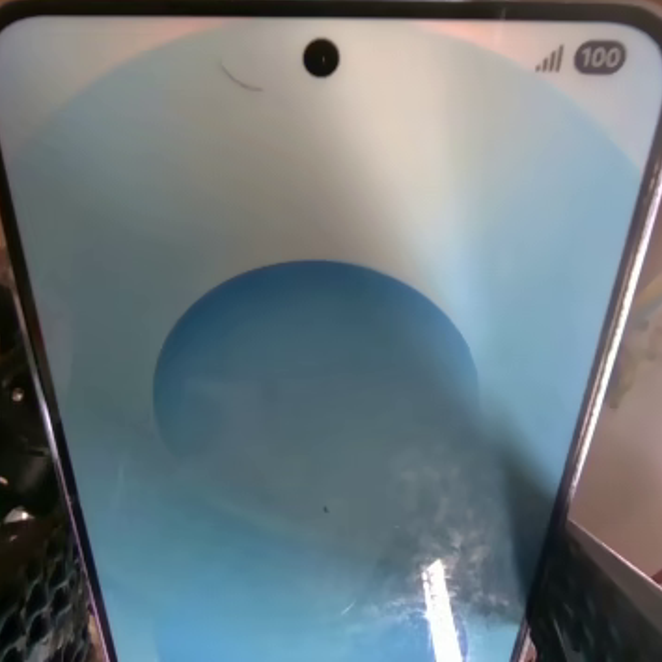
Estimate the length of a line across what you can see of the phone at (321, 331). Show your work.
Real span ≈ 6.9 cm
Edges: (27, 331), (618, 331)
Apparent span = 618 - 27 = 591 px
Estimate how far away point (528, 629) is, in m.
0.091
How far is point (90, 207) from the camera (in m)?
0.066
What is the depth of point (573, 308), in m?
0.068
